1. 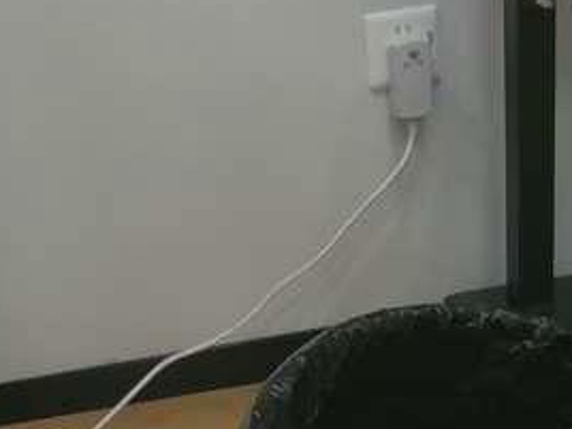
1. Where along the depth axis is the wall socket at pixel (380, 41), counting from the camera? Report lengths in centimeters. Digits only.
103.8
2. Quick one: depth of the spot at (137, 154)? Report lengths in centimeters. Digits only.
102.0
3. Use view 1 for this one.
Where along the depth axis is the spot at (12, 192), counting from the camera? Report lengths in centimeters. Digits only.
100.1
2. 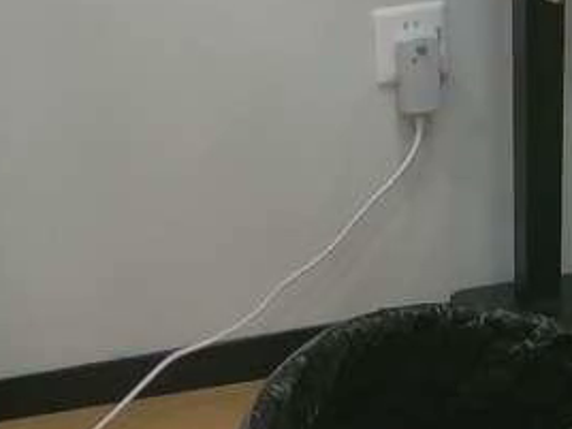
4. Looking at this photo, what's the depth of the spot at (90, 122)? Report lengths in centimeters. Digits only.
100.4
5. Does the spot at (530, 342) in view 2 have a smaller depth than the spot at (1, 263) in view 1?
Yep
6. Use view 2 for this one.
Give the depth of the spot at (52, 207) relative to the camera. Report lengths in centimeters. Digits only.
101.7
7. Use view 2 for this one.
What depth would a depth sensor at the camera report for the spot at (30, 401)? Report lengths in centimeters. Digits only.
105.6
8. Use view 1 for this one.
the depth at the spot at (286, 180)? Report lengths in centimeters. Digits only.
106.3
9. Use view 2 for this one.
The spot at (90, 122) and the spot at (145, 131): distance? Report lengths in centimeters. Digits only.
6.7
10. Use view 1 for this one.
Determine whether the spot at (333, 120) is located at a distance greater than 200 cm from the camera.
Nope
